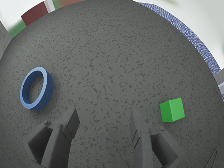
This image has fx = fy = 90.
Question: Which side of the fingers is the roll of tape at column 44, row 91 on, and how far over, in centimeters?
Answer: left 11.2 cm

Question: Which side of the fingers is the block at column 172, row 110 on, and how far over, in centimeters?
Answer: right 9.9 cm

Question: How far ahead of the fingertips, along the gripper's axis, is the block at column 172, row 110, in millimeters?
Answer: 13 mm

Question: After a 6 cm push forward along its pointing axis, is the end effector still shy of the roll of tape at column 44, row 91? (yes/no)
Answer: no

